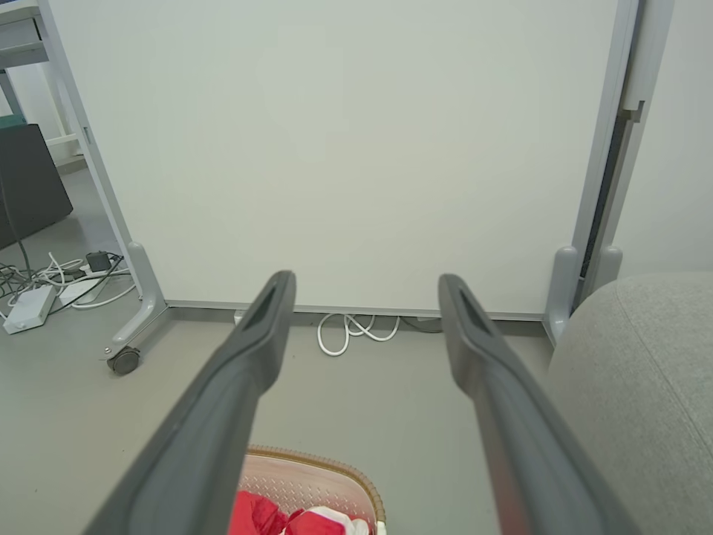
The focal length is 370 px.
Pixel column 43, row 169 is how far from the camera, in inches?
73.6 in

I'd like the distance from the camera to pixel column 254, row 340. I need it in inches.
3.2 in

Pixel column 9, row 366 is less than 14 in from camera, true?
no

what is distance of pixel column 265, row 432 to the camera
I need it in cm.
67.2 cm

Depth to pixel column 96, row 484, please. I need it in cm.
60.9 cm

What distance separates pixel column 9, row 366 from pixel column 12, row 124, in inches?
58.5 in

